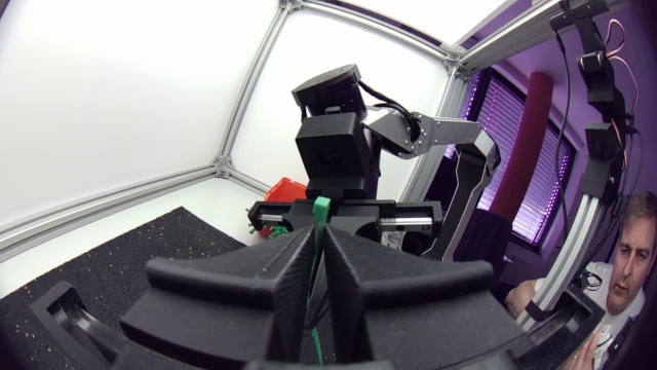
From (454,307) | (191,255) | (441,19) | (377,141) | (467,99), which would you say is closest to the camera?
(454,307)

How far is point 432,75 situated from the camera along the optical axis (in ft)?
2.463

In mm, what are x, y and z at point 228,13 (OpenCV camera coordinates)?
(-259, -441, 525)

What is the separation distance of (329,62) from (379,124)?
2.120 feet

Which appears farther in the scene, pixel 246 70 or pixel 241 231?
pixel 246 70

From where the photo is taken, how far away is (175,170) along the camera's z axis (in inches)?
24.81

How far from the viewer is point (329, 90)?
194mm

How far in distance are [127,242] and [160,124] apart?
31.4 cm

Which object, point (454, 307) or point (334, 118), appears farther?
point (334, 118)

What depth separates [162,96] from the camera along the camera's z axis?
0.458 m

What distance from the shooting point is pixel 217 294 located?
0.036 meters

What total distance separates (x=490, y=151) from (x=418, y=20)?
518 mm

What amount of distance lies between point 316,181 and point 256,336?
15.4cm

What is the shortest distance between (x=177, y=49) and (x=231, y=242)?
475 millimetres

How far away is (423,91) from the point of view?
76.7 centimetres

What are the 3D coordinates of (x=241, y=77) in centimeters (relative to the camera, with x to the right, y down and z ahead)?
(-28.9, -33.8, 79.4)

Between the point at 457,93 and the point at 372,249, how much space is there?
2.896 ft

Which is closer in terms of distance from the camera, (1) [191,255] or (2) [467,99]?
(1) [191,255]

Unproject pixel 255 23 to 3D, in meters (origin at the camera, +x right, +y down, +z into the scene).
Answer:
(-0.223, -0.504, 0.678)

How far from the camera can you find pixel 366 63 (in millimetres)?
779

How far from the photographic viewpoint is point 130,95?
35.5cm

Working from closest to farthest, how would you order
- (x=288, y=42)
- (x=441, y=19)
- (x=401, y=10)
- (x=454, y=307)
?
(x=454, y=307) → (x=441, y=19) → (x=401, y=10) → (x=288, y=42)

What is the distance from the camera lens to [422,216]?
0.523ft
